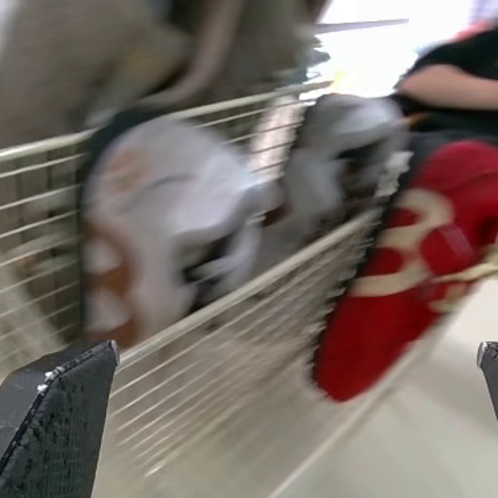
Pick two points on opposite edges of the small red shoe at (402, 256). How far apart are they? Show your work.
Actual size ≈ 5.2 cm
Edge pixels: (376, 230), (445, 298)
Apparent size = √((445 - 376)² + (298 - 230)²) = 97 px
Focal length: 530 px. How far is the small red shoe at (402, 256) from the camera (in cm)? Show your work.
Depth = focal length × actual size / apparent size = 530 × 5.2 / 97 = 28.4 cm
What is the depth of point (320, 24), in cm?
26.6
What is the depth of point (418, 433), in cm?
37.1
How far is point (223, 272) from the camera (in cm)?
22.2
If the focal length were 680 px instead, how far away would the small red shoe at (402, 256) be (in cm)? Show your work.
Depth = focal length × actual size / apparent size = 680 × 5.2 / 97 = 36.5 cm
